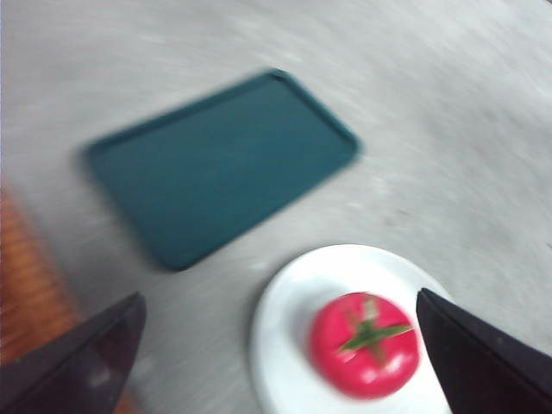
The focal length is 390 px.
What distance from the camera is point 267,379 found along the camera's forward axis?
0.979 ft

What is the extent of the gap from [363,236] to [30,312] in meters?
0.283

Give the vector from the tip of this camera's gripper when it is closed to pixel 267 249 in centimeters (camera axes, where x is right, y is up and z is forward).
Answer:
(-1.5, -1.0, 24.3)

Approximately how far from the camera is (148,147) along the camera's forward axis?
0.402 meters

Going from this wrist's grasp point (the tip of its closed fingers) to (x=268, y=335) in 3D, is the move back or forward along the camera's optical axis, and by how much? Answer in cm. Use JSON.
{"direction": "forward", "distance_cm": 19.3}

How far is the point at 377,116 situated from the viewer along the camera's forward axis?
1.617 feet

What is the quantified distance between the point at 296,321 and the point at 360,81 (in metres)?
0.341

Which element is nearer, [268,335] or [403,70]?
[268,335]

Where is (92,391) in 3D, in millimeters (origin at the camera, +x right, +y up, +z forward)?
(-46, -44, 95)

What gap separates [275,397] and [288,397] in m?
0.011

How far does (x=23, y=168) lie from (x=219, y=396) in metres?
0.272

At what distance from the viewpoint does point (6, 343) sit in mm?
279

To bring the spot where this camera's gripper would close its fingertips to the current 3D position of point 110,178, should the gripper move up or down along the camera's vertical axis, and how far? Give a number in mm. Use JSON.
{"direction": "up", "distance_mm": 58}

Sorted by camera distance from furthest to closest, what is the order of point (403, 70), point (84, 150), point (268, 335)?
point (403, 70) > point (84, 150) > point (268, 335)

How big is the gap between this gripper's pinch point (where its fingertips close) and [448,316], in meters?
0.047

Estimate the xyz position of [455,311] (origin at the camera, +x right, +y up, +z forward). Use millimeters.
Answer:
(46, -28, 104)

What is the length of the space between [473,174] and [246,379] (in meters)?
0.348

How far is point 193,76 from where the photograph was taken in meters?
0.472

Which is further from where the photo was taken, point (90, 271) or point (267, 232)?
point (267, 232)

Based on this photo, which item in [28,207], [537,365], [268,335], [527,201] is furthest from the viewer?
[527,201]

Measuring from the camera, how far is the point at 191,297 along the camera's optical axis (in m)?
0.330

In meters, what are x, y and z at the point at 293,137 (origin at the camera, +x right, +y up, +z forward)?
(0.013, 0.080, 0.446)

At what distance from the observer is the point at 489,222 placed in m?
0.433

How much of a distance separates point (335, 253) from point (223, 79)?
0.855ft

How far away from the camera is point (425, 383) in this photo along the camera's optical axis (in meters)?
0.326

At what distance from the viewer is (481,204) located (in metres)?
0.445

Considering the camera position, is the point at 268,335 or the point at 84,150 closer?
the point at 268,335
